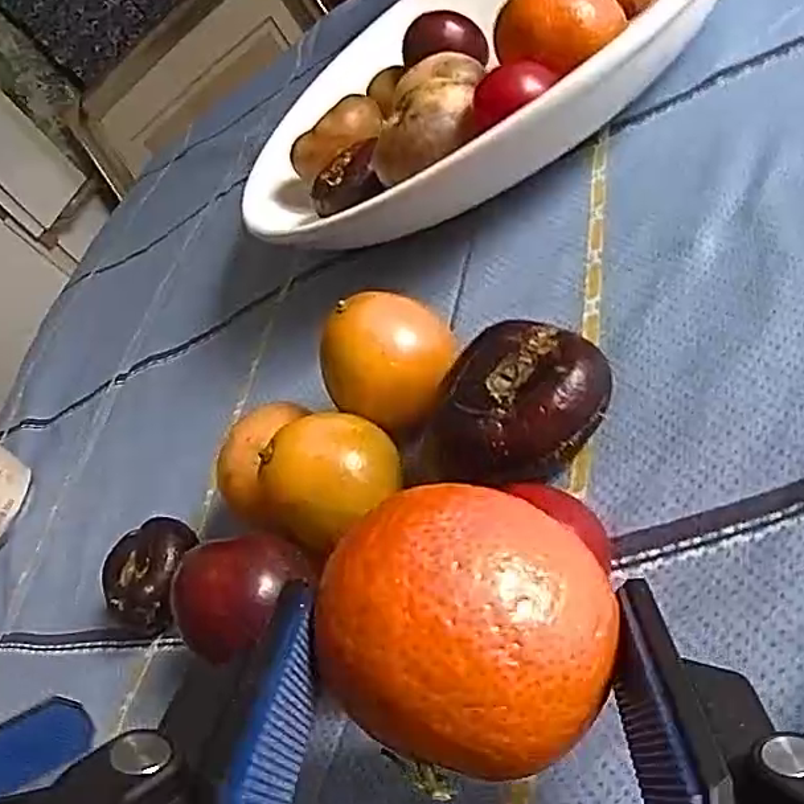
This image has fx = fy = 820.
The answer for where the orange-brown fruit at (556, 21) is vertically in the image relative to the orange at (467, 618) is up.
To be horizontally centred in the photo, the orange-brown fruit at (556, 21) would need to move left.
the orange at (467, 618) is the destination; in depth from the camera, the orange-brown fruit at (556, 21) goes closer
